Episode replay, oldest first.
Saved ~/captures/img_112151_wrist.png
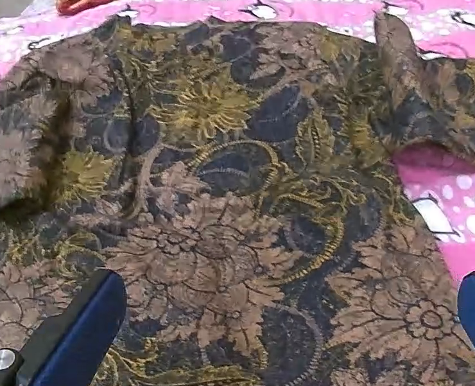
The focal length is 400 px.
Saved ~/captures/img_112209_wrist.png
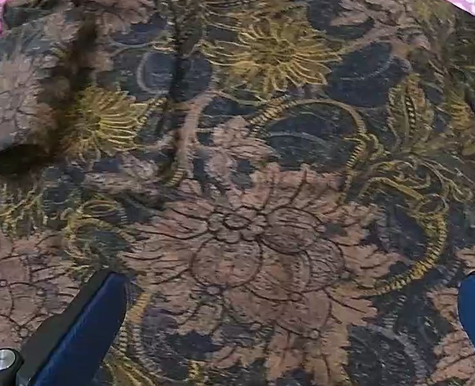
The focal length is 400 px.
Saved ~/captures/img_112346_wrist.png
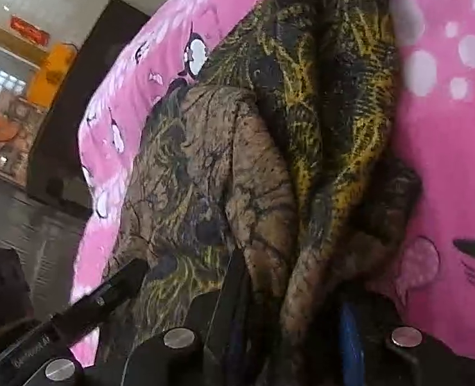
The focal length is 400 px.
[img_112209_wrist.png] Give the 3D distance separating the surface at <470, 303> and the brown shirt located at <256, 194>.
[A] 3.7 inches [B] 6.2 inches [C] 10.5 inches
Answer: B
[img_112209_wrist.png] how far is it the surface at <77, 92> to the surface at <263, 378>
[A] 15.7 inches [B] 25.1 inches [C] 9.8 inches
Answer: C
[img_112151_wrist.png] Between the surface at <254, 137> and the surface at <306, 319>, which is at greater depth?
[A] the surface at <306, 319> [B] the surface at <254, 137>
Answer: B
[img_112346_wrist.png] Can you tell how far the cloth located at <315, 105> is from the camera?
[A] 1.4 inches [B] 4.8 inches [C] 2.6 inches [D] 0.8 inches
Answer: B
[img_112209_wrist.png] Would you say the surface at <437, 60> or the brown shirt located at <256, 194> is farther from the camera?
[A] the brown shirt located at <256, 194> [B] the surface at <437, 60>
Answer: B
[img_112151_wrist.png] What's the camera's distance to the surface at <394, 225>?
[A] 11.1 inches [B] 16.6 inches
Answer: A
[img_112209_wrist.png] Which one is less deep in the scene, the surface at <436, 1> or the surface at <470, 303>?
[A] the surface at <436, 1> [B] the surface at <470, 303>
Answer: B
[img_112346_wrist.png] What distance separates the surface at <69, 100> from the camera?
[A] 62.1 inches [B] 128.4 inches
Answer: A
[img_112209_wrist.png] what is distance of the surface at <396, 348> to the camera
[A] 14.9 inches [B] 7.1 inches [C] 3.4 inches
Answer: B
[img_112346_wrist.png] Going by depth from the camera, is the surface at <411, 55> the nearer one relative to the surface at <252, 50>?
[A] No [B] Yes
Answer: B
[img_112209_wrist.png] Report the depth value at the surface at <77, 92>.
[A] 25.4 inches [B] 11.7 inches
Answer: B
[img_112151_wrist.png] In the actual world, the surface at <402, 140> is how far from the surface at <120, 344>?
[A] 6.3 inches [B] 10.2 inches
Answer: B
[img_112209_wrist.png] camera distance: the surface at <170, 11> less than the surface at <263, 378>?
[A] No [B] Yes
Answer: A
